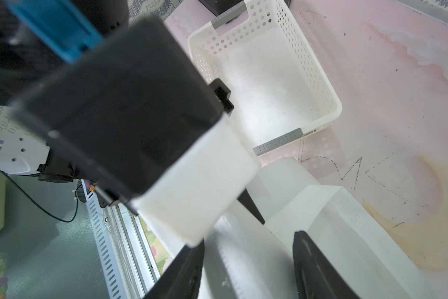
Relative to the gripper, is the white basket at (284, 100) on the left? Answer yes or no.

no

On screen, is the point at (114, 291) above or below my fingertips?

The point at (114, 291) appears below the fingertips in the camera image.

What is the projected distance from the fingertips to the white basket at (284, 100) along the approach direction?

305 millimetres or so.

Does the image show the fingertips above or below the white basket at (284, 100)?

The fingertips appear below the white basket at (284, 100) in the image.

